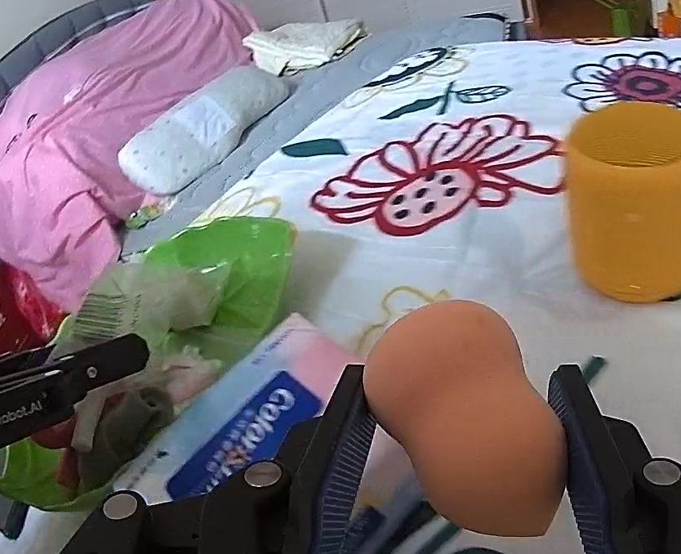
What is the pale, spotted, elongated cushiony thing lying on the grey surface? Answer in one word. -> Pillow
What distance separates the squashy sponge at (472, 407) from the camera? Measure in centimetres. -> 9.4cm
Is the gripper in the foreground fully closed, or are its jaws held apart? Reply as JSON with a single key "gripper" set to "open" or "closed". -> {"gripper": "open"}
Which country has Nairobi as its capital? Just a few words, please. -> Kenya, in East Africa
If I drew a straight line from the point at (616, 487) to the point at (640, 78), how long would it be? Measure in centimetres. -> 44.1cm
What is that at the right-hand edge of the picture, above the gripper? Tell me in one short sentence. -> It is a yellow-orange cylindrical container that is open at the top.
